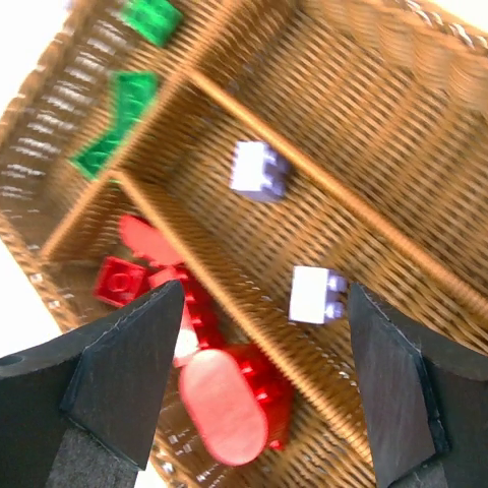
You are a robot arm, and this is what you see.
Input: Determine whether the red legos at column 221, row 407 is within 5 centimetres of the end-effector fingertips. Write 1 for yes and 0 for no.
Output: 0
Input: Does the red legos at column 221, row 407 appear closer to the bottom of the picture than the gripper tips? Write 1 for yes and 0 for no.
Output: 1
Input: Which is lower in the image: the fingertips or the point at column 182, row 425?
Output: the point at column 182, row 425
